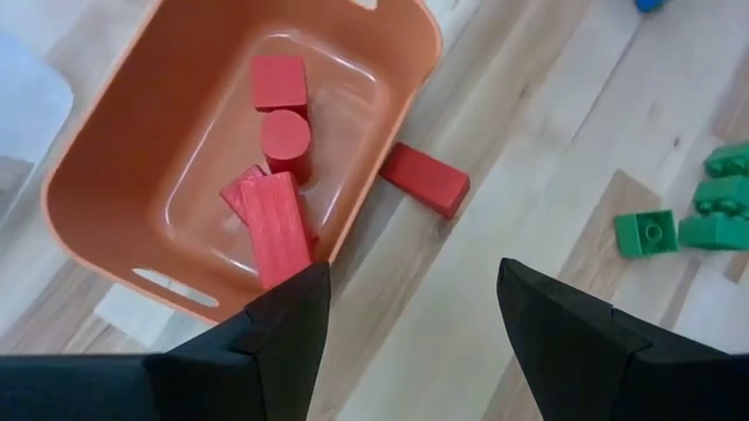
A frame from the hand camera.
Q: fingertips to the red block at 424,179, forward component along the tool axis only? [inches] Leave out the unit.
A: 6.6
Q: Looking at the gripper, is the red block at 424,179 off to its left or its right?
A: right
